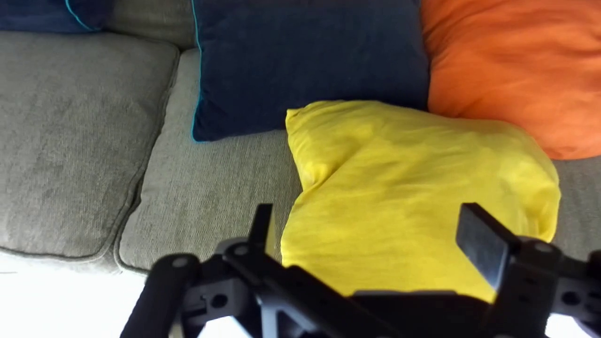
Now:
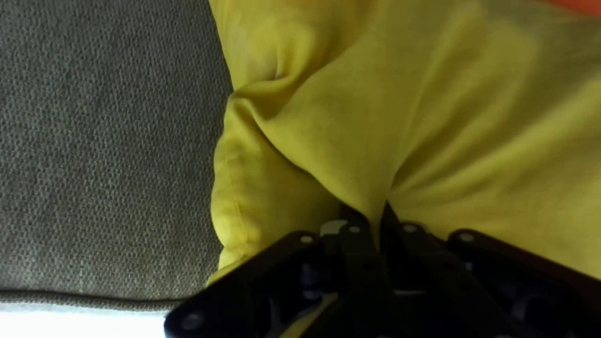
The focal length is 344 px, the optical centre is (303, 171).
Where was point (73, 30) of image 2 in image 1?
[239, 169]
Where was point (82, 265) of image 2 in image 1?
hidden
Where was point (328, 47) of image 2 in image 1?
[331, 173]
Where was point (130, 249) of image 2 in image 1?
hidden
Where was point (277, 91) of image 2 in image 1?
[315, 192]
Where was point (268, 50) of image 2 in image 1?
[311, 177]
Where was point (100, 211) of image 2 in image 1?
hidden
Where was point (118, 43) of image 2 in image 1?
[255, 171]
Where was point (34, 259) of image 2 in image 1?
hidden
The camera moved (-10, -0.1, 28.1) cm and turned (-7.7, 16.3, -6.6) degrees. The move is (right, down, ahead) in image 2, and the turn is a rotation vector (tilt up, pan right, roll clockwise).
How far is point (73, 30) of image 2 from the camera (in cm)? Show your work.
In image 1: (239, 169)
Lens distortion: small
Without the rotation = (239, 169) rotated by (7.7, -16.3, 6.6) degrees = (131, 105)
Shift in y = 105 − 30 = 75 px
Pixels from centre = 105 − 171 = -66 px
Depth = (focal length × move down − pixels from centre × move ahead) / shift = (344 × (-0.1) − (-66) × 28.1) / 75 = (-34.4 − (-1854.6)) / 75 = 1820.2 / 75 = 24.3 cm
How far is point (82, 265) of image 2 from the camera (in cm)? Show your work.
In image 1: hidden, so can't triangulate
Depth by eye ≈ 23.9 cm
